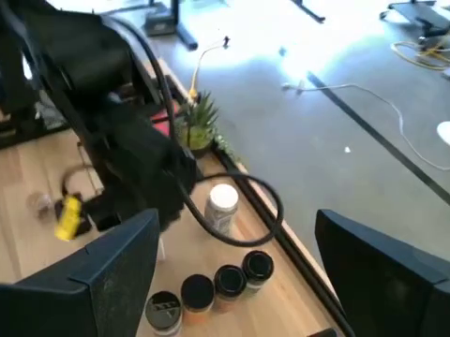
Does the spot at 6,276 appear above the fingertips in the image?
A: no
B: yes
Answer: A
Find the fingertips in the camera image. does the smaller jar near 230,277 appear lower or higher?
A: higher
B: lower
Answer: B
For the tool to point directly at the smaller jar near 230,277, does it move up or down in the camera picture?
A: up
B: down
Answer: B
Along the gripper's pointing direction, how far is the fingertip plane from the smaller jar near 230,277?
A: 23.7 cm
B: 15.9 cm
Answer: A
